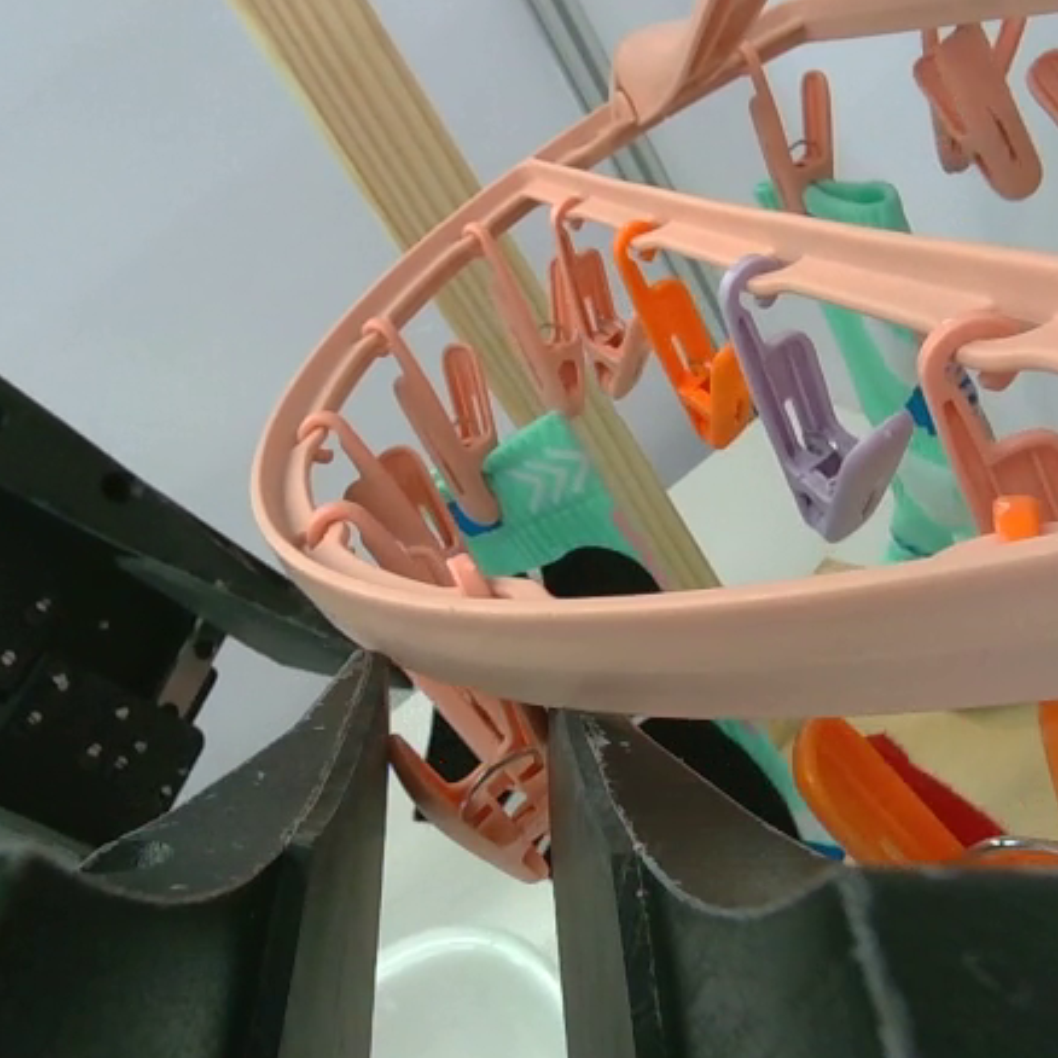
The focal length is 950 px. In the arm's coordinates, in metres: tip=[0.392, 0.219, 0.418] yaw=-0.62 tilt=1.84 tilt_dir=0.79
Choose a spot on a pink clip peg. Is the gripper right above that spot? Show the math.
Pink clip peg: pixel (479, 798)
Spot straight below the gripper: (489, 688)
Gap right in the image ~ -0.011 m
Gap up in the image ~ -0.003 m
Image right, in the arm's axes = (cos(yaw), sin(yaw)) = (cos(-0.62), sin(-0.62)) = (0.814, -0.581)
Image up, in the arm's axes = (-sin(yaw), cos(yaw)) = (0.581, 0.814)
Move = gap right * image right + gap up * image up = -0.011 * (0.814, -0.581) + (-0.003) * (0.581, 0.814) = (-0.011, 0.004) m
New position = tip + move = (0.392, 0.219) + (-0.011, 0.004) = (0.381, 0.223) m
Length of the move = sqrt((-0.011)**2 + 0.004**2) = 0.012 m
Lined up (within 0.02 m)? 0.012 < 0.02, so yes
